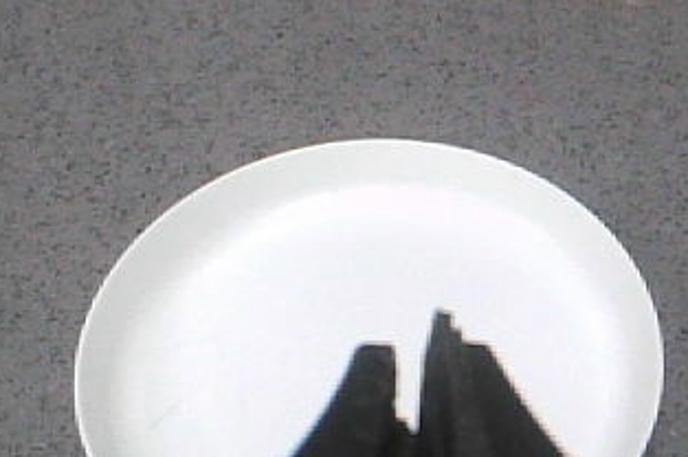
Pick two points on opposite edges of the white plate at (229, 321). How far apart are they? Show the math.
Physical span: about 18.6 cm
Opposite edges: (76, 379), (647, 292)
Apparent span = sqrt((647 - 76)^2 + (379 - 292)^2) = 578 px
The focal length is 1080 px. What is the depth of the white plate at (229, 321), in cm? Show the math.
Depth = focal length * physical span / apparent span = 1080 * 18.6 / 578 = 34.8 cm
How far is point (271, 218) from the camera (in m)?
0.406
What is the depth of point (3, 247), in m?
0.409
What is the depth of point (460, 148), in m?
0.414
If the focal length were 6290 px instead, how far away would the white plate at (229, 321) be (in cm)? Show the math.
Depth = focal length * physical span / apparent span = 6290 * 18.6 / 578 = 202.4 cm
